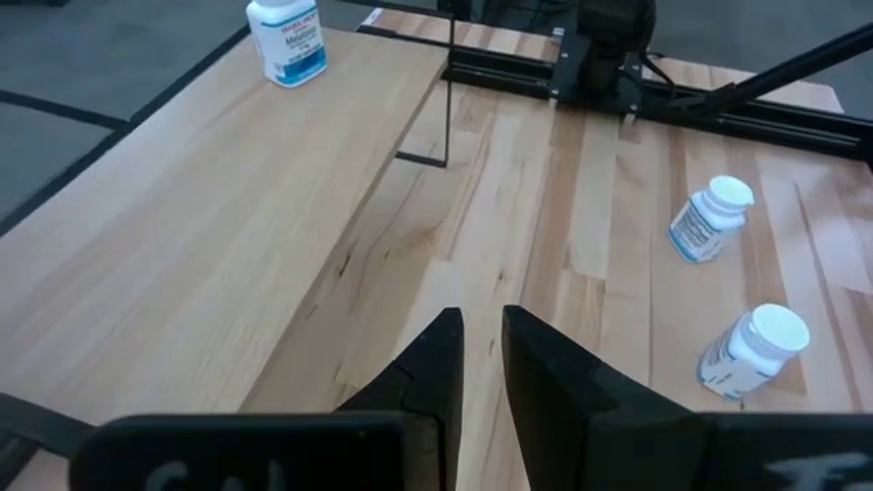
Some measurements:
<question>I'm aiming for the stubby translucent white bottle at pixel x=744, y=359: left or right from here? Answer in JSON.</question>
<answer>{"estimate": "right"}</answer>
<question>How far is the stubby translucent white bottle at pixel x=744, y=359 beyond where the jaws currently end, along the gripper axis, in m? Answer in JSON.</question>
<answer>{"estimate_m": 0.189}</answer>
